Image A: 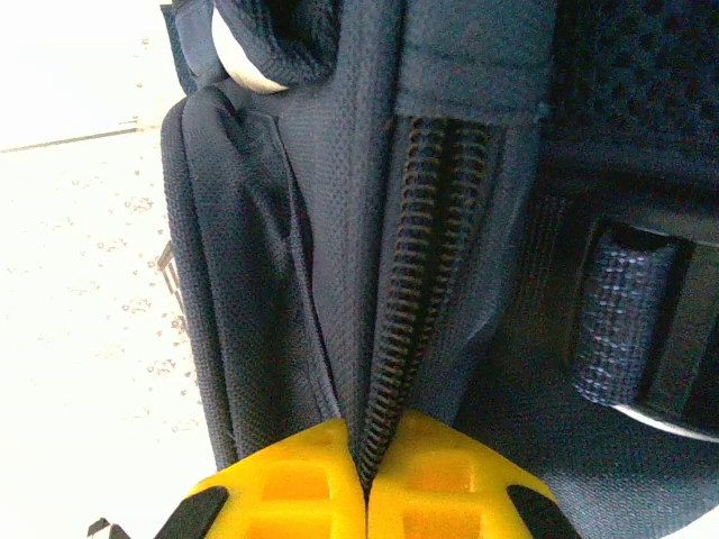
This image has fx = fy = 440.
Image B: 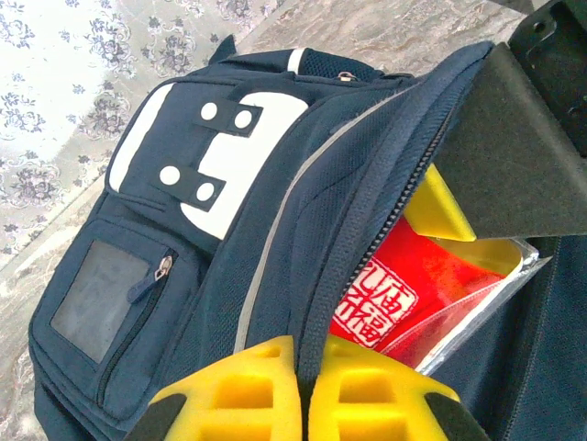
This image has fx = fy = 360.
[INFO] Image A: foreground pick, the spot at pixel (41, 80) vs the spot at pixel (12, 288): spot at pixel (41, 80)
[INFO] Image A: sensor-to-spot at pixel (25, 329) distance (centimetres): 68.3
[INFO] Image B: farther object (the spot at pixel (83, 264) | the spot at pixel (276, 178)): spot at pixel (83, 264)
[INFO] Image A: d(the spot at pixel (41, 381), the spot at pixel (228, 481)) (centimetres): 79.8
